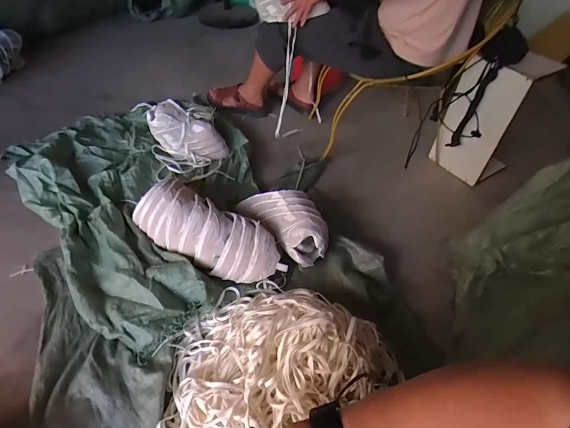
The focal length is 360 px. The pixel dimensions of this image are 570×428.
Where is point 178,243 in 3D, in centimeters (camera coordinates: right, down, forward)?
(-26.7, 7.4, 90.0)

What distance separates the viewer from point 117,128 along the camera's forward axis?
1.390m

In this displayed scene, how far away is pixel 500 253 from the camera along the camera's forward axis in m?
0.630

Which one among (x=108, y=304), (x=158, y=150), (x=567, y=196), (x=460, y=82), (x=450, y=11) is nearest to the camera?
(x=567, y=196)

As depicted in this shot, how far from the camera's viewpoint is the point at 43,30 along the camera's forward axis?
180.8cm

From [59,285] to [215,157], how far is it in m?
0.655

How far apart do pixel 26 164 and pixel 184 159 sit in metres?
0.484

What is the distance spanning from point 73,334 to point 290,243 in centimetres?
54.8

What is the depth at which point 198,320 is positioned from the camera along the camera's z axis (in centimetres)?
85.6

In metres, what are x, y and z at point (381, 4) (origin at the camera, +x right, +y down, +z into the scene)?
(0.297, -0.644, 1.101)

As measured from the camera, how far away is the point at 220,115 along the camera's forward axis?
57.46 inches

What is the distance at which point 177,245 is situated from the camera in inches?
35.53

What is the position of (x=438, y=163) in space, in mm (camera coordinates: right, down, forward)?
(623, -205, 1452)

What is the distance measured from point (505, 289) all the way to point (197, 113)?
1.288 metres

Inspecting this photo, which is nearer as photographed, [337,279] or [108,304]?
[108,304]

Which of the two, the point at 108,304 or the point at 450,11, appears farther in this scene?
the point at 450,11

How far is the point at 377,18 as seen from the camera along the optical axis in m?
1.102

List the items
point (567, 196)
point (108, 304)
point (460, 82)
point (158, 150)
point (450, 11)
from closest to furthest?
point (567, 196)
point (108, 304)
point (450, 11)
point (460, 82)
point (158, 150)

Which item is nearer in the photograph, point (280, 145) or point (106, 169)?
point (106, 169)

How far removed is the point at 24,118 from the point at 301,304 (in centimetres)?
155.7

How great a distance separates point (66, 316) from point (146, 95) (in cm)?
118.0

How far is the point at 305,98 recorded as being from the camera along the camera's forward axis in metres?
1.584

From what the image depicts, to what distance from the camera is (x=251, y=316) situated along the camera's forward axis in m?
0.786
